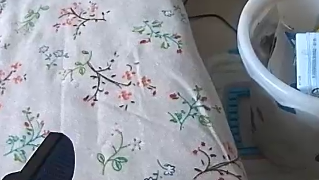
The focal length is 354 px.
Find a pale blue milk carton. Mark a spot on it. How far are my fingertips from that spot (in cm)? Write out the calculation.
Where the fingertips would meet: at (207, 137), depth: about 12.9 cm
Pale blue milk carton: at (316, 64), depth: about 28.3 cm
Ahead = object depth - fingertip depth = 28.3 - 12.9 = 15.4 cm
Right of the fingertips: about 9.1 cm
Down from the fingertips: about -1.6 cm
Straight-line distance = sqrt(ahead^2 + right^2 + down^2) = sqrt(15.4^2 + 9.1^2 + (-1.6)^2) = 18.0 cm
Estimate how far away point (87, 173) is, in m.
0.226
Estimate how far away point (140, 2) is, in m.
0.353
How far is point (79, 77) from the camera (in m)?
0.287
